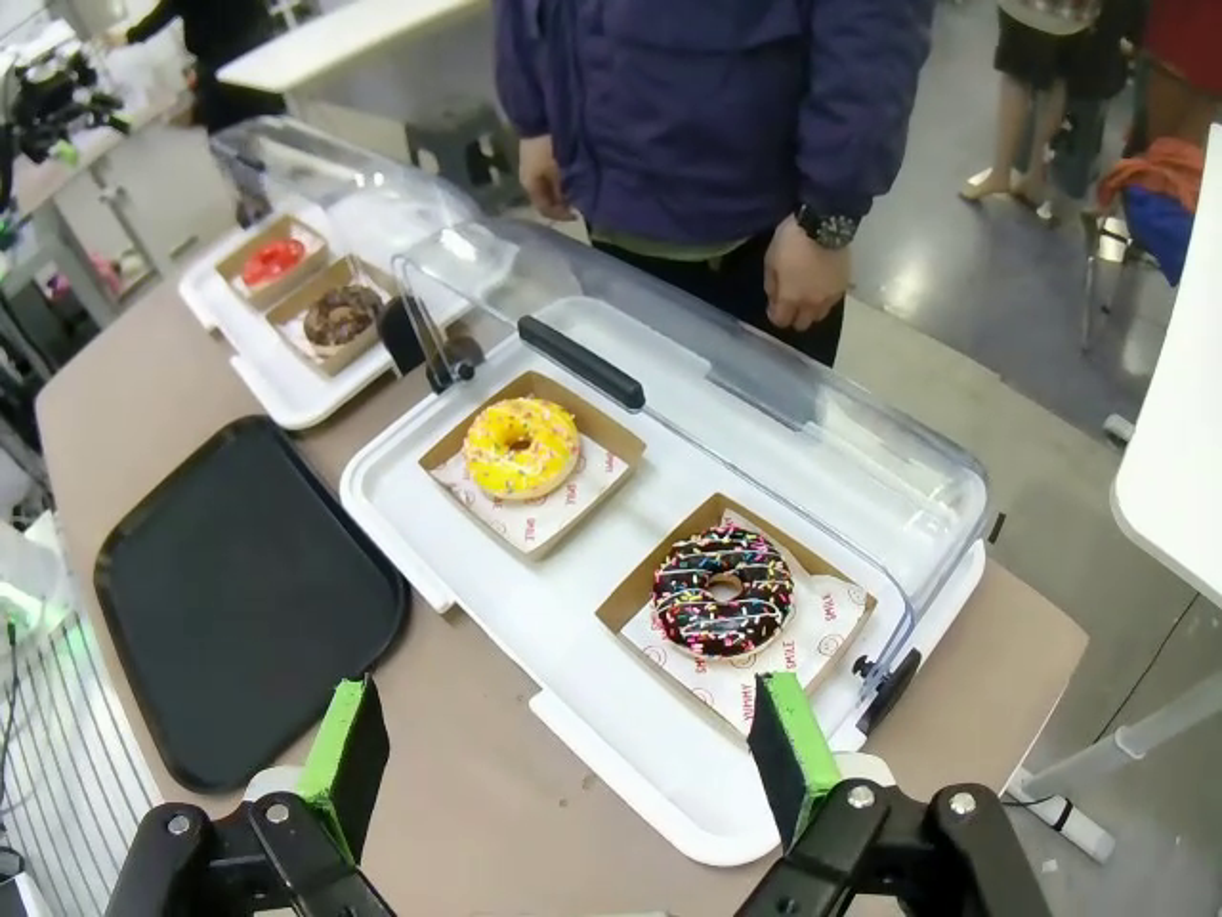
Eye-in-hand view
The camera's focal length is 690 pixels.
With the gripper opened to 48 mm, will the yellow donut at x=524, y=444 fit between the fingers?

nope

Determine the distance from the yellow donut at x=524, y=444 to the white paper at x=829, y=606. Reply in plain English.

It comes to 274 mm.

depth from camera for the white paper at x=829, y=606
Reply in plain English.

I'd say 443 mm.

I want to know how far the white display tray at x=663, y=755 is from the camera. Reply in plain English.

Roughly 416 mm.

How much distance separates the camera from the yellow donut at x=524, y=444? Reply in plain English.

Its depth is about 564 mm.

